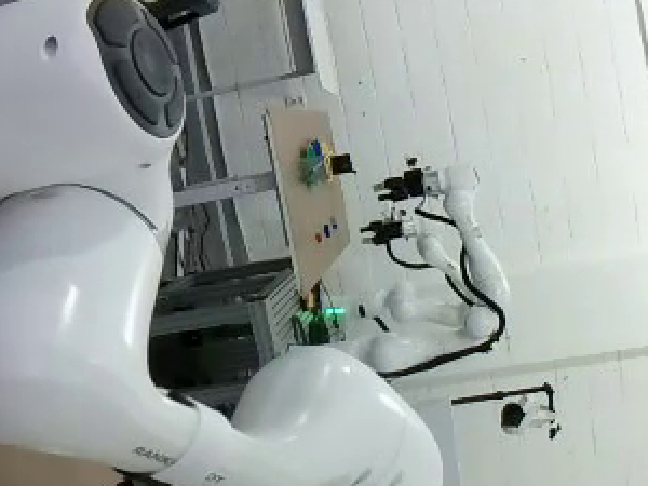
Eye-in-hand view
Q: Depth reading at the surface at (309, 1), in meters?
A: Approximately 3.34 metres
Q: Work out how far the surface at (255, 288) is from the camera's viewpoint. Measure in meters.
A: Approximately 2.74 metres
Q: Please determine whether the surface at (305, 325) is closer to the camera than the surface at (573, 184). Reply YES or NO.
A: YES
